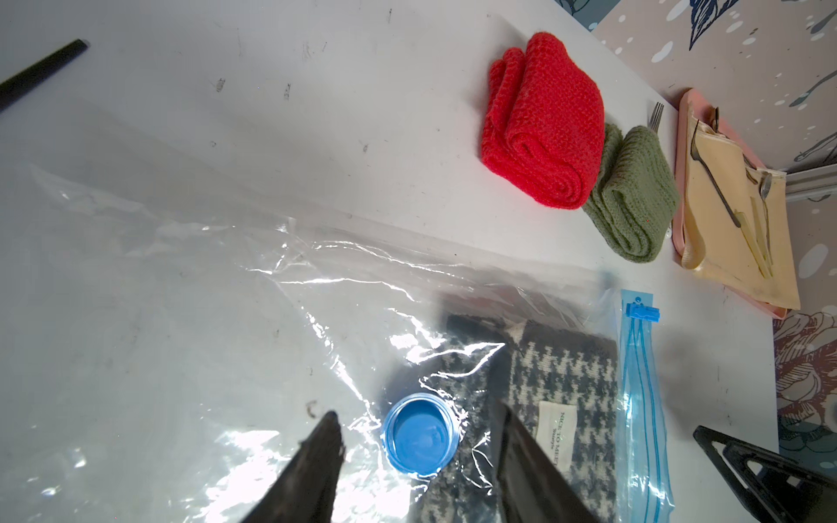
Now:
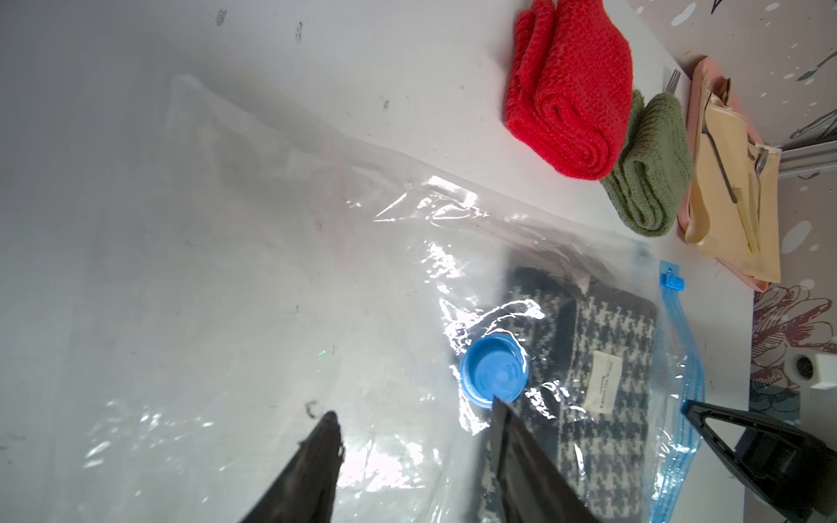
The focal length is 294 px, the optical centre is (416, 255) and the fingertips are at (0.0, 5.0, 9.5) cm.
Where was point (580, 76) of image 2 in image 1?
[547, 116]
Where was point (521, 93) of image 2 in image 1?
[493, 133]
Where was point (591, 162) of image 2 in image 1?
[567, 192]
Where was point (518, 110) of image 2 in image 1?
[492, 147]
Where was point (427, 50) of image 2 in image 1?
[405, 99]
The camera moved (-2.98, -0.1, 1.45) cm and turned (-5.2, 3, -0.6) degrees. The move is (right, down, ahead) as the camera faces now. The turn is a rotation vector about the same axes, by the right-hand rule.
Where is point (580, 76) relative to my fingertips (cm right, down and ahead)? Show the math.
Match in image 1: (547, 116)
Lens distortion: small
Corrected for the turn = (547, 116) rotated by (5.2, -3, 0.6) degrees = (536, 87)
Shift in x = 536 - 580 = -44 px
Pixels from centre = 536 - 416 = 120 px
Depth = (focal length × move right - pixels from centre × move ahead) / shift = (294 × (-2.98) - 120 × 1.45) / (-44) = (-876.12 - 174) / (-44) = -1050.12 / (-44) = 23.9 cm
Right of the camera ≈ 13.4 cm
Down from the camera ≈ -13.6 cm
Offset = (right, down, depth) - fingertips = (13.4, -13.6, 23.9) - (0.0, 5.0, 9.5) = (13.4, -18.6, 14.4) cm
Between the fingers? no
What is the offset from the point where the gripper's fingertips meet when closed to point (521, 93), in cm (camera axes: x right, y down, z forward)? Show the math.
Match in image 1: (493, 133)
Lens distortion: small
Corrected for the turn = (493, 133) rotated by (5.2, -3, 0.6) degrees = (481, 103)
Shift in x = 481 - 521 = -40 px
Pixels from centre = 481 - 416 = 65 px
Depth = (focal length × move right - pixels from centre × move ahead) / shift = (294 × (-2.98) - 65 × 1.45) / (-40) = (-876.12 - 94.25) / (-40) = -970.37 / (-40) = 24.3 cm
Right of the camera ≈ 8.6 cm
Down from the camera ≈ -12.6 cm
Offset = (right, down, depth) - fingertips = (8.6, -12.6, 24.3) - (0.0, 5.0, 9.5) = (8.6, -17.6, 14.8) cm
Between the fingers? no
